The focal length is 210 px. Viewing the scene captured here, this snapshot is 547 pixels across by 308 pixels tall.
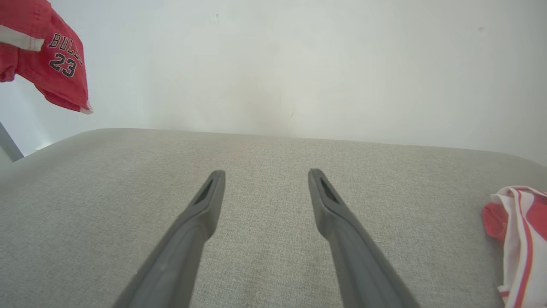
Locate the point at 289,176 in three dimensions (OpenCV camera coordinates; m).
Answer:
(0.022, 0.010, 0.298)

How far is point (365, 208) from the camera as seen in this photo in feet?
0.773

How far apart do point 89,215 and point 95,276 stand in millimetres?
91

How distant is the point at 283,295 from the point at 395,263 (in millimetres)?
104

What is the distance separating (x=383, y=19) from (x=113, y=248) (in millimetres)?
600

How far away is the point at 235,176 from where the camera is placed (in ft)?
0.986

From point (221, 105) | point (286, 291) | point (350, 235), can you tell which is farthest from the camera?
point (221, 105)

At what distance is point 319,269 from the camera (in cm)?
18.1

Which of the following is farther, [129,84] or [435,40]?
[129,84]

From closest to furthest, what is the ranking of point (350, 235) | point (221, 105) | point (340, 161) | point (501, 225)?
point (350, 235) < point (501, 225) < point (340, 161) < point (221, 105)

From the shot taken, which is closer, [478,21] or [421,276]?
[421,276]

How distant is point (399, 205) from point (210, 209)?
231 mm

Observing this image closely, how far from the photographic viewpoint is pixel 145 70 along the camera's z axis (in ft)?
2.030

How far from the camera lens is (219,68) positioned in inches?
22.18

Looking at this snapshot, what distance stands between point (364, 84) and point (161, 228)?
51.0cm

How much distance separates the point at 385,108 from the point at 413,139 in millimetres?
112

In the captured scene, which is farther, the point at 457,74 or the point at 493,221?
the point at 457,74

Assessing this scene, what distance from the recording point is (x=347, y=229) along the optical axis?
75 mm

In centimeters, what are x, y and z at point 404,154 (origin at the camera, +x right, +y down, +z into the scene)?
(22.1, -2.5, 35.0)

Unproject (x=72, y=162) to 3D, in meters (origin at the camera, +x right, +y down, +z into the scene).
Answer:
(-0.351, -0.010, 0.351)

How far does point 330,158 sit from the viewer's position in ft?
1.110

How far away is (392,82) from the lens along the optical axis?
47.9cm

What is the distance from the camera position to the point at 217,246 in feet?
0.670
